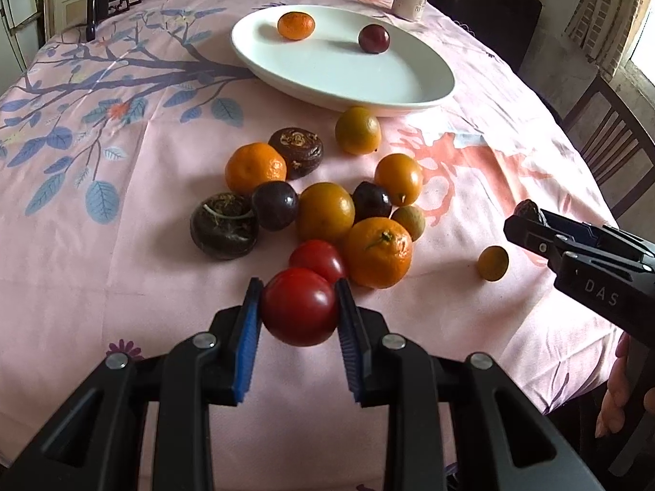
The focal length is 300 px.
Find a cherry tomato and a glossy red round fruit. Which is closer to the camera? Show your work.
Cherry tomato: at (298, 307), depth ≈ 10.0 cm
Glossy red round fruit: at (317, 255), depth ≈ 15.2 cm
Compare the depths: 10.0 < 15.2
Closer to the camera: cherry tomato
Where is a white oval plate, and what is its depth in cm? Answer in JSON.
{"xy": [325, 68], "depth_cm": 29.5}
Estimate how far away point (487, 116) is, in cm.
30.1
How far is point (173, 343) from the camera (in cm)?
13.6
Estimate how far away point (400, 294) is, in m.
0.17
